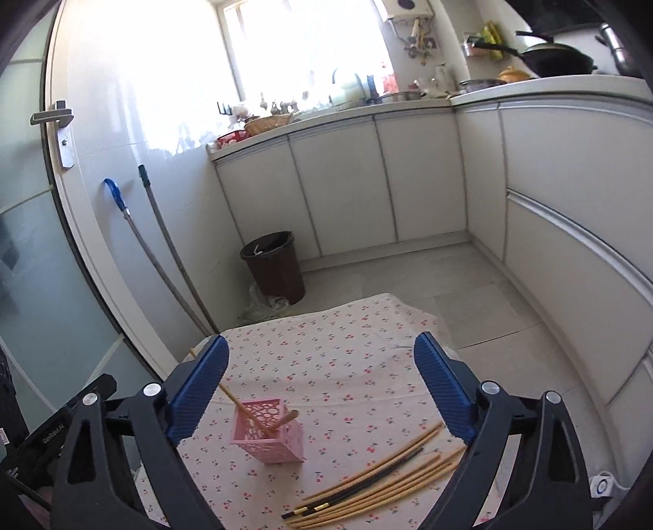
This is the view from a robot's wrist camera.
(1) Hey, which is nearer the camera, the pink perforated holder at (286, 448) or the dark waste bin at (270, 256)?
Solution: the pink perforated holder
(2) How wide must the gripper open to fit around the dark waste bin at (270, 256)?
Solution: approx. 21.6 cm
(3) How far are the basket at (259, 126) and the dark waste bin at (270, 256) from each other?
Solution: approx. 69.0 cm
